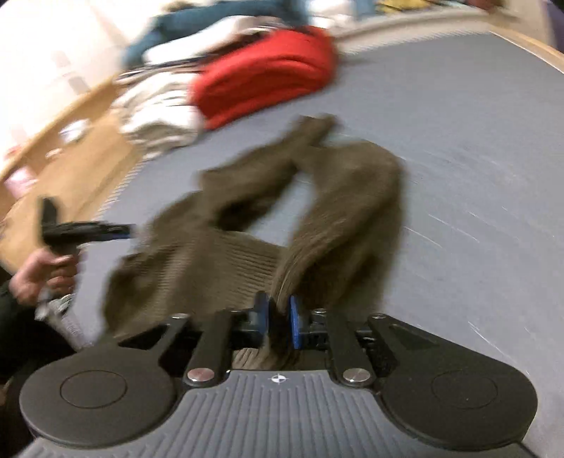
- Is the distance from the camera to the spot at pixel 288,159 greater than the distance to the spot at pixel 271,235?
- Yes
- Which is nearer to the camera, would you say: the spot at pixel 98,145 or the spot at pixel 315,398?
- The spot at pixel 315,398
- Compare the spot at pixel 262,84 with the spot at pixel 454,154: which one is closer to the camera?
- The spot at pixel 454,154
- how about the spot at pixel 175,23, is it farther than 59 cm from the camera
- Yes
